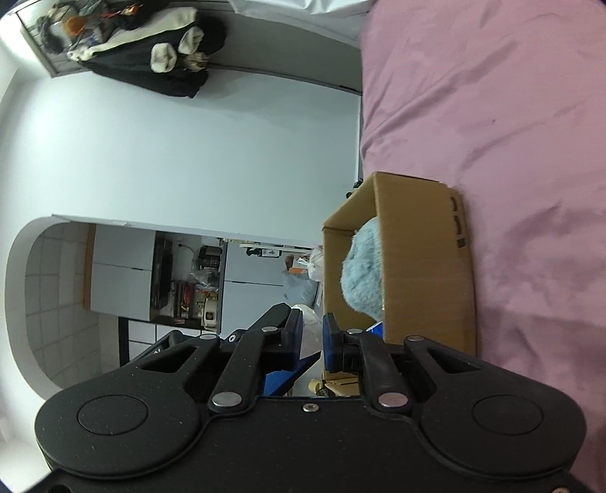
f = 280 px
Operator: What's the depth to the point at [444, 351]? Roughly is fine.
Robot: 8 cm
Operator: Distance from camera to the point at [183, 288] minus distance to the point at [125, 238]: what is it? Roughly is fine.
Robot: 42 cm
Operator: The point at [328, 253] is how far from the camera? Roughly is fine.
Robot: 34 cm
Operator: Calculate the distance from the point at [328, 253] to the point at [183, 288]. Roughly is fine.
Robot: 265 cm
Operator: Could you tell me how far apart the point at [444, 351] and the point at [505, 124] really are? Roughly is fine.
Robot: 20 cm
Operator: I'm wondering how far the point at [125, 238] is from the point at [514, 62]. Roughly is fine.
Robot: 278 cm
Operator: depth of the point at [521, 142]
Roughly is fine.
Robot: 16 cm
